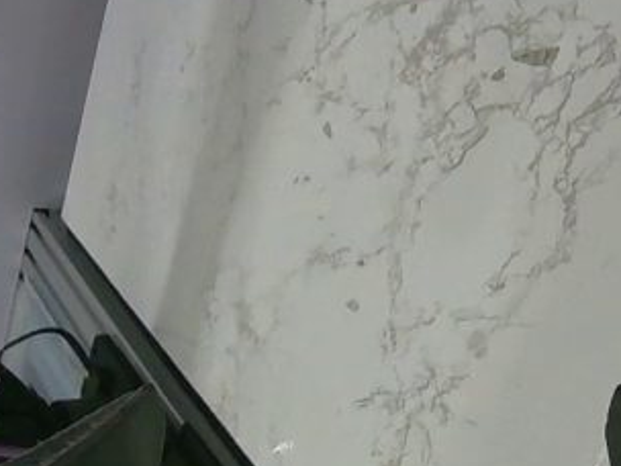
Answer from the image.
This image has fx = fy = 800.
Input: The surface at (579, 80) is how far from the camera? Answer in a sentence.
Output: The surface at (579, 80) sits about 0.338 metres away.
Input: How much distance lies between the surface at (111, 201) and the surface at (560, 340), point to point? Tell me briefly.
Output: About 0.468 metres.
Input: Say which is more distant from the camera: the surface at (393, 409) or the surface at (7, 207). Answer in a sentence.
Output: The surface at (7, 207), it's more distant.
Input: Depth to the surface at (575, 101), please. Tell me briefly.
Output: Looks like 0.339 metres.
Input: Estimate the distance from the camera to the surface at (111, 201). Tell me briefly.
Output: 0.706 metres.
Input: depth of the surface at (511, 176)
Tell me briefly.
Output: About 0.363 metres.
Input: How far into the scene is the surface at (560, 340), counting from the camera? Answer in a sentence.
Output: The depth is 0.336 metres.
